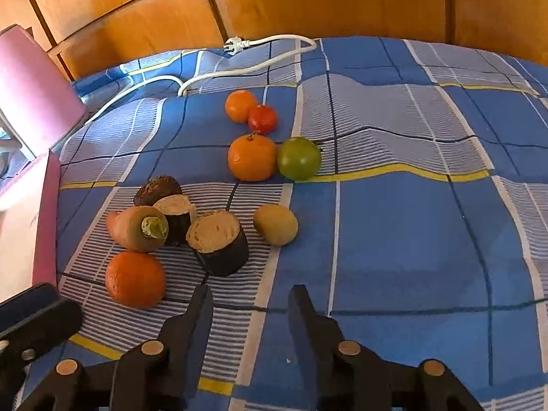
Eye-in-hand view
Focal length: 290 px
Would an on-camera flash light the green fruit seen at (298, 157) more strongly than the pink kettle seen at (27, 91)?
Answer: Yes.
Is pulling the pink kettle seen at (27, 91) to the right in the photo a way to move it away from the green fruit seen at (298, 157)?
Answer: No.
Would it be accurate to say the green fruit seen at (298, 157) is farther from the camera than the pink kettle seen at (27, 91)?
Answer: No.
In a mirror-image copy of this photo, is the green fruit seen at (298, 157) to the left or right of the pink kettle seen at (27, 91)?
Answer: Left.
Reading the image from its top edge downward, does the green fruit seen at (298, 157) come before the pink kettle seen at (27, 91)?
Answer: No.
